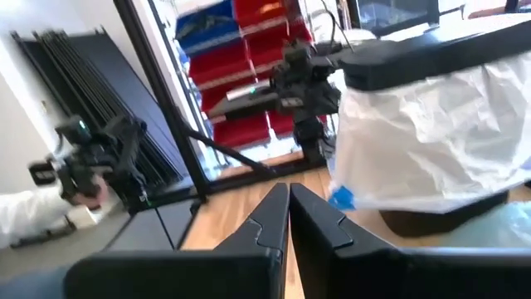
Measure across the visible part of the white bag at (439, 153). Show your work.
Real size ≈ 17.7 cm
Edge pixels: (425, 80), (451, 209)
Size in pixels = sqrt((451 - 425)^2 + (209 - 80)^2) = 132 px
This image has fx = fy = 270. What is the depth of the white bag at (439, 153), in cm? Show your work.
Distance from the camera = focal length * real size / size in pixels = 270 * 17.7 / 132 = 36.2 cm
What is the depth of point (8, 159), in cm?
255.2
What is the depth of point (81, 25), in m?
3.183
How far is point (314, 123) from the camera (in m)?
0.755
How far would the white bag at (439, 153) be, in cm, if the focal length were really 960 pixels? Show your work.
Distance from the camera = focal length * real size / size in pixels = 960 * 17.7 / 132 = 128.7 cm
